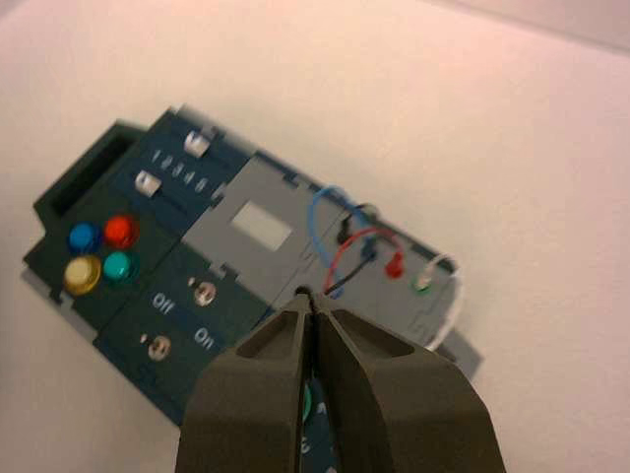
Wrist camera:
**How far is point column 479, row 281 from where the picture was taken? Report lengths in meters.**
approximately 0.394 m

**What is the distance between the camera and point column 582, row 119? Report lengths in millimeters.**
approximately 455 mm

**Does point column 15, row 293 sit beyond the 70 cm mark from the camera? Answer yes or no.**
no

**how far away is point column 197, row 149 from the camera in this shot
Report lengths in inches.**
approximately 14.5 in

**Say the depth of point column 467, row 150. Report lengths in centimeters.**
approximately 45.2 cm

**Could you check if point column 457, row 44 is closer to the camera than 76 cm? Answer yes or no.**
yes

